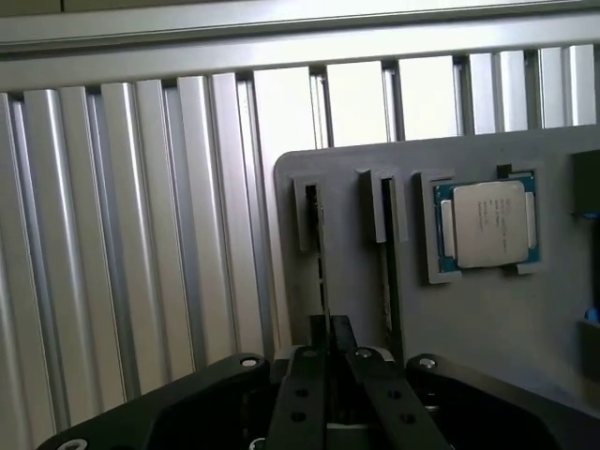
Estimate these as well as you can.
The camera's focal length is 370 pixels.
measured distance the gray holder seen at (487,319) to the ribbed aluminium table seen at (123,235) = 8 in
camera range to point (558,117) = 8 in
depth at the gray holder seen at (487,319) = 8 in
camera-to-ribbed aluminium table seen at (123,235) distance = 8 in
